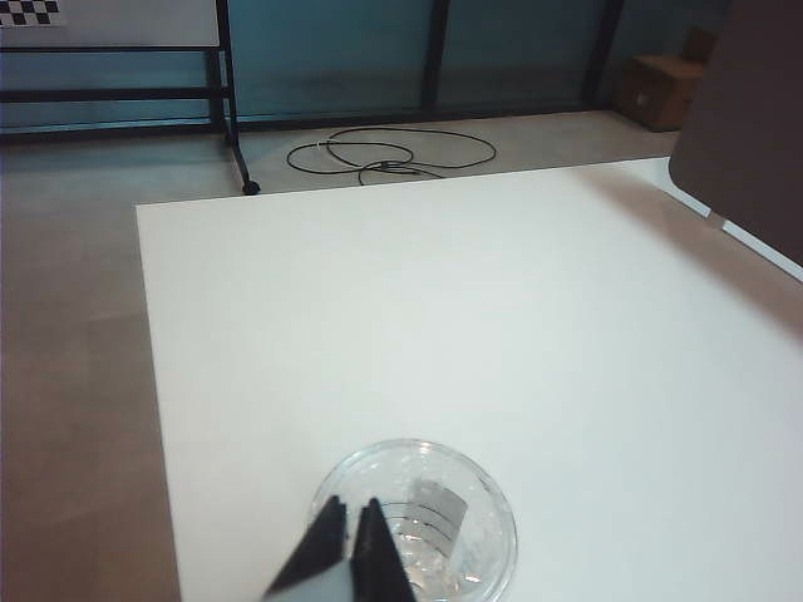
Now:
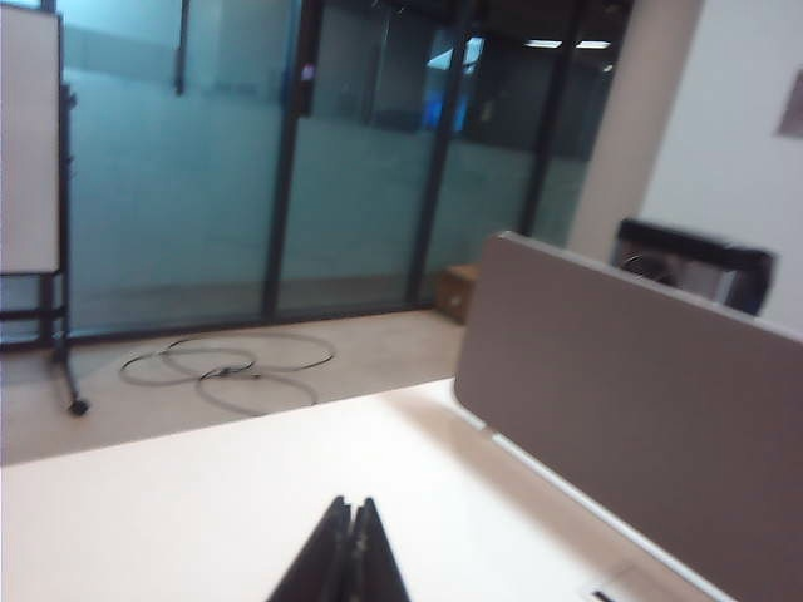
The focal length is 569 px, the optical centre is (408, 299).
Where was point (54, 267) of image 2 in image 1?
[216, 43]
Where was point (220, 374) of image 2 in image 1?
[380, 167]
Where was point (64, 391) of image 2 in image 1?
[237, 173]
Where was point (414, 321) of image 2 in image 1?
[589, 123]
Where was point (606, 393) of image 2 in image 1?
out of view
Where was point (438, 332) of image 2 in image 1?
[617, 137]
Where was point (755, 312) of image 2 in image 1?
out of view
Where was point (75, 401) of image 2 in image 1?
[248, 182]
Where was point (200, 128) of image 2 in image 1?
out of view
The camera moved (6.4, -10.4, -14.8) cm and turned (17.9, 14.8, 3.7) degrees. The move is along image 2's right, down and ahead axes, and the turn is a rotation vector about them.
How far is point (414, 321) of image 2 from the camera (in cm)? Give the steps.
In image 1: (589, 123)
Lens distortion: small
Without the rotation = (589, 123) rotated by (-17.9, -14.8, -3.7) degrees = (426, 305)
Parallax in y = 305 − 321 = -16 px
Pixels from centre = 305 − 299 = 6 px
Depth = (focal length × move down − pixels from centre × move ahead) / parallax = (569 × (-10.4) − 6 × (-14.8)) / (-16) = (-5917.6 − (-88.8)) / (-16) = -5828.8 / (-16) = 364.3 cm
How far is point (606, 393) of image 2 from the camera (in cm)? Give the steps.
In image 1: out of view, so can't triangulate
Depth by eye ≈ 79.9 cm
